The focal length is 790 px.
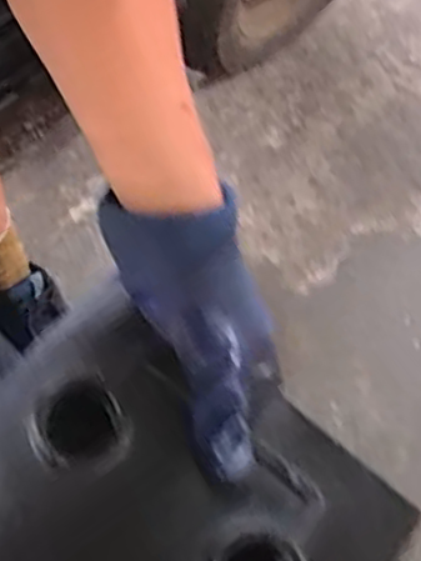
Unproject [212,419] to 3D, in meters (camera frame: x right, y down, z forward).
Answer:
(0.001, 0.070, 0.424)

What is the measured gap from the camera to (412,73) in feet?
3.789

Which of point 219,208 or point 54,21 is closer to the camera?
point 54,21

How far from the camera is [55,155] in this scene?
102.1 centimetres

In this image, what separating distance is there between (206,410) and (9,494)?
0.106 m

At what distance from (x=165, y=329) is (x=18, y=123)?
671 millimetres

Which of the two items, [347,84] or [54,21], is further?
[347,84]

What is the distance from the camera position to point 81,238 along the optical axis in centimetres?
98.1

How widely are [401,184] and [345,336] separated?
23.9cm

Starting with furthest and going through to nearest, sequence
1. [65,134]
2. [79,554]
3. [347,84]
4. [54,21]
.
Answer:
[347,84], [65,134], [79,554], [54,21]

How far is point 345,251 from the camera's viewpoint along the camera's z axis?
1018 millimetres

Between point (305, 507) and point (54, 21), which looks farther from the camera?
point (305, 507)

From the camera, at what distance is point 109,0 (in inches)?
13.48

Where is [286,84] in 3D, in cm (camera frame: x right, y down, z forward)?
(11.0, -28.1, 112.0)

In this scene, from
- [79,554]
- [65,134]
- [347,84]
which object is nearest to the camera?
[79,554]

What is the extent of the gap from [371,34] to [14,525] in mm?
987

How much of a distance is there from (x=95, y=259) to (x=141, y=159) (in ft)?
1.978

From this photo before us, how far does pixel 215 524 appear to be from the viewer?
0.419m

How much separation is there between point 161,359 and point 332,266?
585mm

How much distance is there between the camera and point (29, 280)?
82.4 cm

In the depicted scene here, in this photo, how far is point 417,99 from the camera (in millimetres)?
1140

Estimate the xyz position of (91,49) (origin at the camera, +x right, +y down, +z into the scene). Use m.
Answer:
(-0.055, -0.107, 0.355)

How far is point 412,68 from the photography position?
1158mm
